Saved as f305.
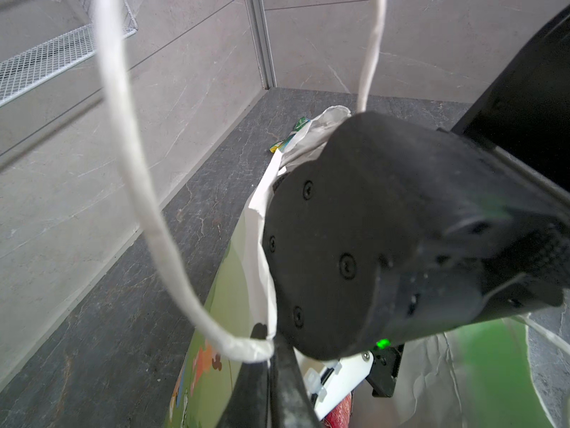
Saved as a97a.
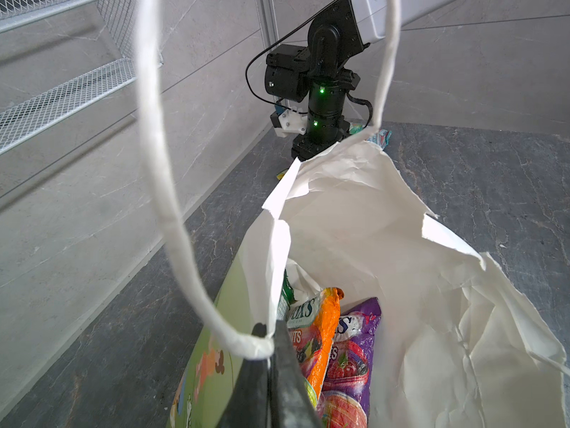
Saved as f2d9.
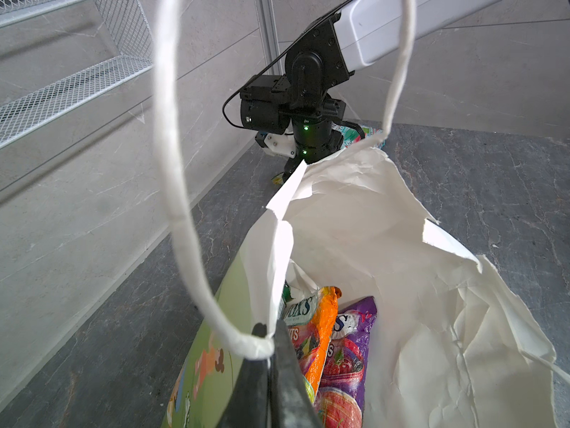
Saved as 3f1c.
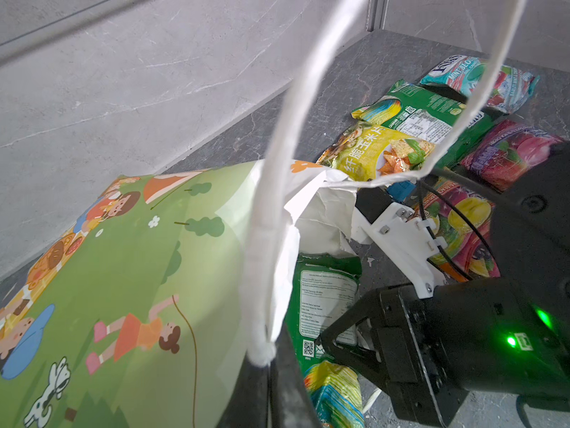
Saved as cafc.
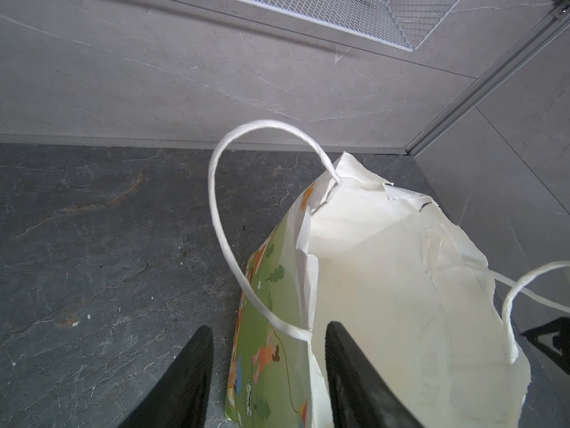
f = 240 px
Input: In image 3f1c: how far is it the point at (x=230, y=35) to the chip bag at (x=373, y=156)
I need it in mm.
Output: About 326mm.
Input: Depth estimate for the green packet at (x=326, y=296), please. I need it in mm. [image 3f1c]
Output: About 236mm.
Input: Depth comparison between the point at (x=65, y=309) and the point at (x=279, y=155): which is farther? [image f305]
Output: The point at (x=65, y=309).
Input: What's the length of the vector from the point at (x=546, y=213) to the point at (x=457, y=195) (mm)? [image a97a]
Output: About 114mm.
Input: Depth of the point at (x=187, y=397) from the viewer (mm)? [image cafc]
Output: About 61mm.
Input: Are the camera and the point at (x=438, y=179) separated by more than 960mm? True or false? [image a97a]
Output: False.
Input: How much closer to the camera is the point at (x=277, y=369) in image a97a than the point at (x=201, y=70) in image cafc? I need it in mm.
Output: 306mm.
